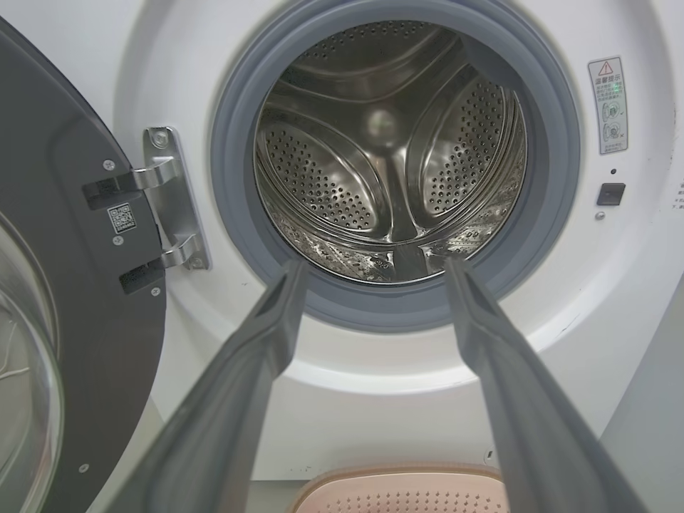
the drum at (386, 156) z distance from camera: 69.2 cm
camera depth of point (537, 131): 30.4 cm
sensor-to-point (402, 482) distance: 43.8 cm
